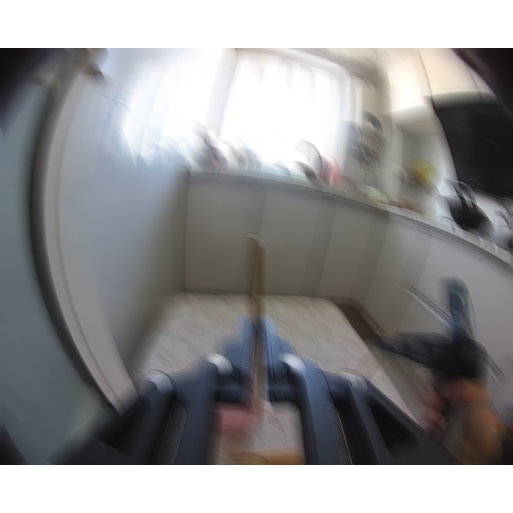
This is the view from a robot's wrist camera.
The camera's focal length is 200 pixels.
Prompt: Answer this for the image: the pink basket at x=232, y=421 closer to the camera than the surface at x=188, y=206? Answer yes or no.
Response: Yes.

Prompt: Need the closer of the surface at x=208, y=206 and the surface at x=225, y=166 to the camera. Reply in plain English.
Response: Pretty sure it's the surface at x=208, y=206.

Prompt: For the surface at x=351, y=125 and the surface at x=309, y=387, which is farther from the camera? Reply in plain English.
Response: I'd go with the surface at x=351, y=125.

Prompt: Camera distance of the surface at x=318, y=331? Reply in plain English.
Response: Its depth is about 59.4 cm.

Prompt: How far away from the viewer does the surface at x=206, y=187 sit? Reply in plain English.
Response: Roughly 92.8 cm from the viewpoint.

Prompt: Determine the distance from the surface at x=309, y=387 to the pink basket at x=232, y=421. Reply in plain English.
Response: Close to 25.6 cm.

